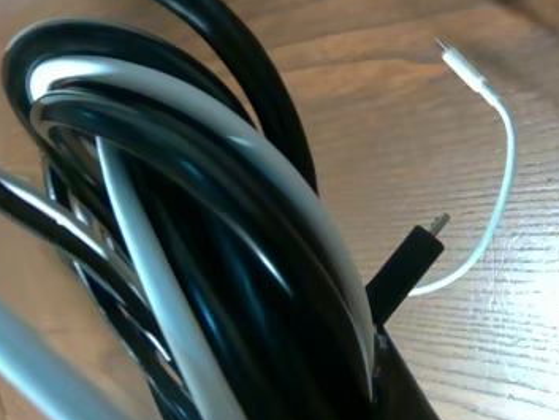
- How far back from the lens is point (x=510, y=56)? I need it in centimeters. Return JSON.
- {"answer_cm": 20.0}
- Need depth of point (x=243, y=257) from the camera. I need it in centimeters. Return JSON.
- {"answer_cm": 8.7}
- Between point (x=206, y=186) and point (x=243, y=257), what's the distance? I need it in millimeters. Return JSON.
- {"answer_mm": 13}
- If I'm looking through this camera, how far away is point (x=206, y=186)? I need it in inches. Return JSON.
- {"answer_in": 3.3}
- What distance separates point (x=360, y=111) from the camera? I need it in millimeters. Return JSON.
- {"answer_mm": 258}
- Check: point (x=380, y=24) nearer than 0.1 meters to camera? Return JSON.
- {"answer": false}
